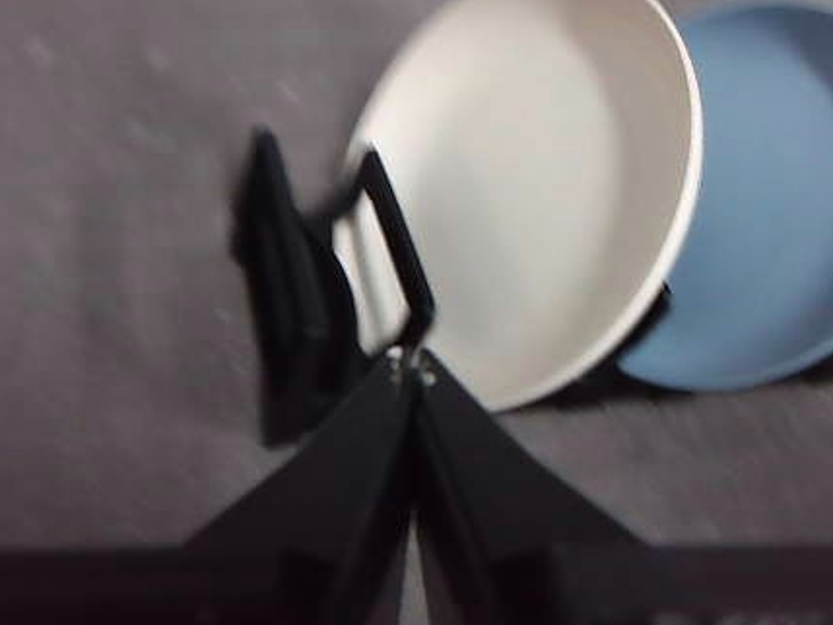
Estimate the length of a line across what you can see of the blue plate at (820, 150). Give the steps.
Physical span ≈ 18.1 cm
Opposite edges: (760, 383), (827, 11)
Span in the image = sqrt((827 - 760)^2 + (383 - 11)^2) = 378 px
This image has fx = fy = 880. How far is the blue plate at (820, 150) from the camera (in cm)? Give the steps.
Depth = focal length * physical span / span in the image = 880 * 18.1 / 378 = 42.1 cm
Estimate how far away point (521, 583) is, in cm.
6.3
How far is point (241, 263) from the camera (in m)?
0.454
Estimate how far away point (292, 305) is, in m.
0.351
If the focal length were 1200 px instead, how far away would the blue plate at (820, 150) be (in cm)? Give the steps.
Depth = focal length * physical span / span in the image = 1200 * 18.1 / 378 = 57.5 cm
